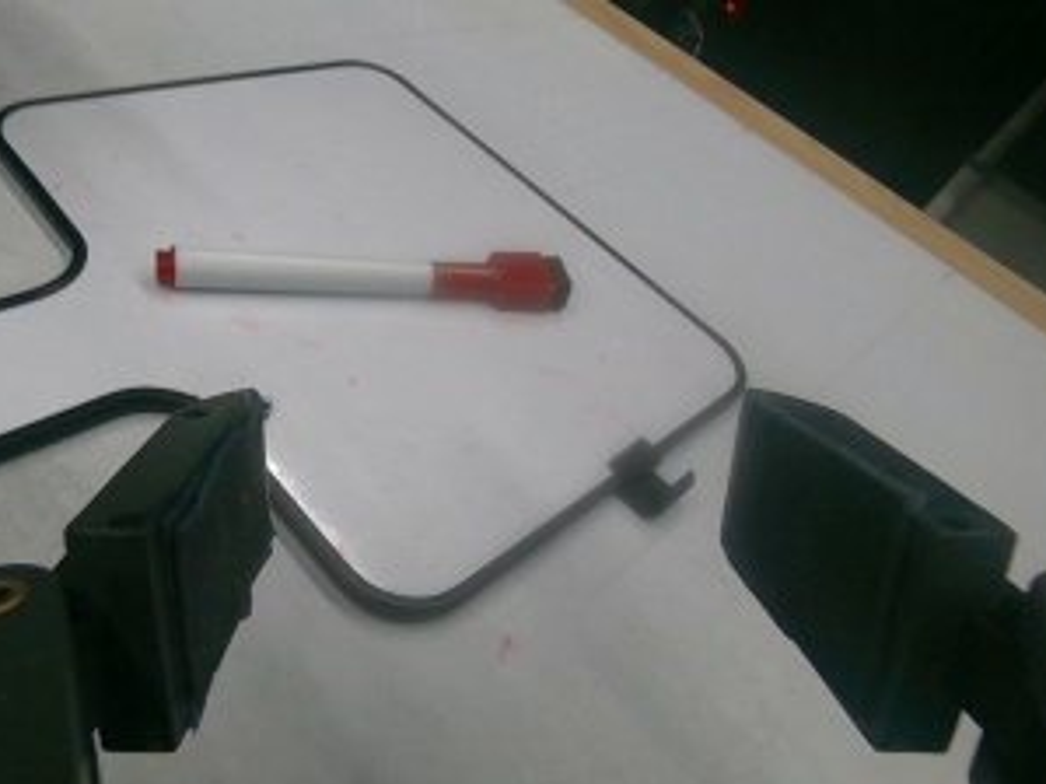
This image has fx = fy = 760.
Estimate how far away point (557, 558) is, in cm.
18.2
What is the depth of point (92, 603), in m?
0.067
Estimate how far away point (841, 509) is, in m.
0.081
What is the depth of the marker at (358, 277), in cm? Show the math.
True size ≈ 12.0 cm
Opposite edges: (155, 274), (567, 282)
Size in the image = √((567 - 155)² + (282 - 274)²) = 412 px
Distance from the camera = focal length × true size / size in the image = 760 × 12.0 / 412 = 22.1 cm
